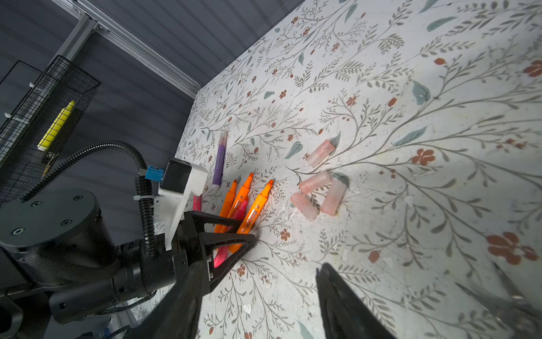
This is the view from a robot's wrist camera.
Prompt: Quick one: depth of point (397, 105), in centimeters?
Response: 20.1 centimeters

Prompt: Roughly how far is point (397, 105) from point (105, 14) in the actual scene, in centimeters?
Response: 85.7 centimeters

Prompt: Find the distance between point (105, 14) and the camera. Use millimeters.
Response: 605 millimeters

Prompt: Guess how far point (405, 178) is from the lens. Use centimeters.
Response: 17.2 centimeters

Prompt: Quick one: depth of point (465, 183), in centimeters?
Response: 14.4 centimeters

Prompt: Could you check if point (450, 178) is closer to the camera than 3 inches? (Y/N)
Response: N

